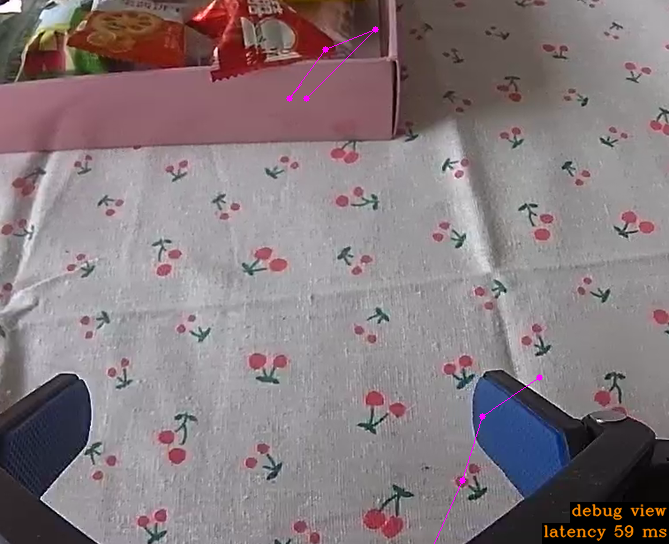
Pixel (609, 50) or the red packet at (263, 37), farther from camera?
pixel (609, 50)
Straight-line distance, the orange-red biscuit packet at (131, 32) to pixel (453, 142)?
14.8 cm
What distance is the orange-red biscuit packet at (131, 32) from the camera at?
26.1 cm
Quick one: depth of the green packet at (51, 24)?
27.7 cm
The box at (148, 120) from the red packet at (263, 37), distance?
6.7 cm
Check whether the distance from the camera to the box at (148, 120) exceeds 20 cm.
yes
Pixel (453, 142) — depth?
28.0 cm
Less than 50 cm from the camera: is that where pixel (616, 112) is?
yes
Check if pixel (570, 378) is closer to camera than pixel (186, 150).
yes
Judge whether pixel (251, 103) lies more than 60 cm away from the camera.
no
